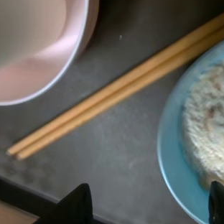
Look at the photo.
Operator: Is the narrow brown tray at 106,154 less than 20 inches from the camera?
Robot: Yes
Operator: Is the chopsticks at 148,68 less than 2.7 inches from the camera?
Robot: No
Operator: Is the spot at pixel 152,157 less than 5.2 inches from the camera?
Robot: No
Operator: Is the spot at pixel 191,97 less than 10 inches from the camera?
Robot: Yes
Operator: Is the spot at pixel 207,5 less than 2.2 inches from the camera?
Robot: No
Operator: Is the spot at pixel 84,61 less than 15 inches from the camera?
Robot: Yes
